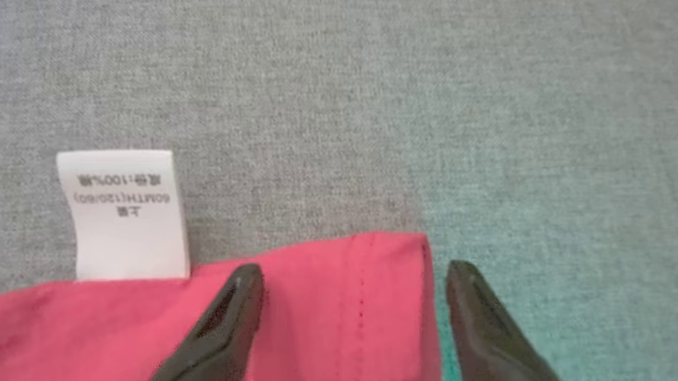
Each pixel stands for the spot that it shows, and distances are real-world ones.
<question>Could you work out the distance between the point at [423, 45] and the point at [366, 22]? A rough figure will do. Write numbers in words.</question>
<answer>Two centimetres</answer>
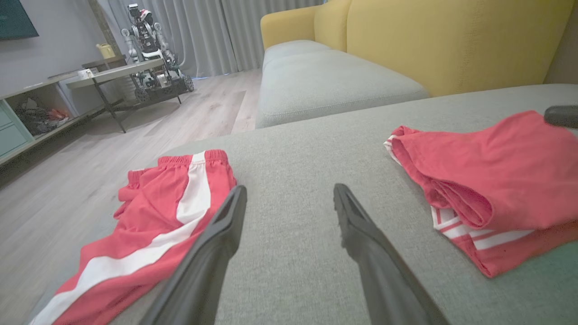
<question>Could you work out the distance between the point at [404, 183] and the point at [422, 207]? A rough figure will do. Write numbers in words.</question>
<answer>Four centimetres</answer>
